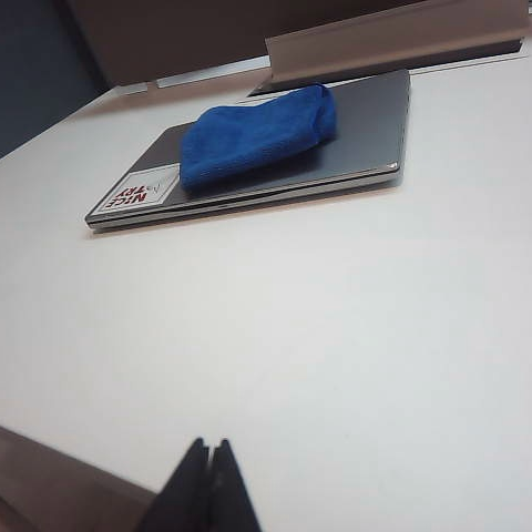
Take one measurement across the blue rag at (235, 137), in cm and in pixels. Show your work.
Real span ~ 16.2 cm
Opposite edges: (181, 157), (332, 103)
Span in pixels = sqrt((332 - 181)**2 + (157 - 103)**2) = 160 px
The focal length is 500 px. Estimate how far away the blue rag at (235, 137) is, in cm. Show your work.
Distance from the camera = focal length * real span / span in pixels = 500 * 16.2 / 160 = 50.6 cm
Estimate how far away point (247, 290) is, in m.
0.359
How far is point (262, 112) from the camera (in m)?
0.549
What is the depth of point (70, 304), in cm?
42.4
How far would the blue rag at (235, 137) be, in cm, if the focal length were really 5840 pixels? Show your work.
Distance from the camera = focal length * real span / span in pixels = 5840 * 16.2 / 160 = 591.3 cm
